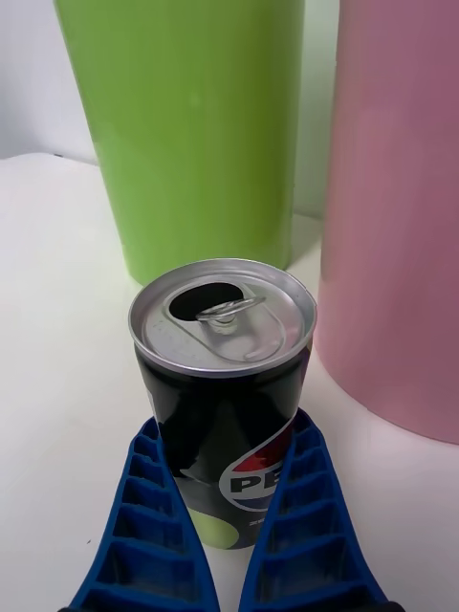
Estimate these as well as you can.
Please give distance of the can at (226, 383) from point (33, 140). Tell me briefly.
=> Approximately 73.4 cm.
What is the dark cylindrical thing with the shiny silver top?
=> It is a Pepsi drink can.
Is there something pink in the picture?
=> Yes, there is.
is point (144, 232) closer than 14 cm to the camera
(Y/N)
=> N
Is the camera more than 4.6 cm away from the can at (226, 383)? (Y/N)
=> Y
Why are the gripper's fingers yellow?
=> The gripper's fingers are actually blue, not yellow.
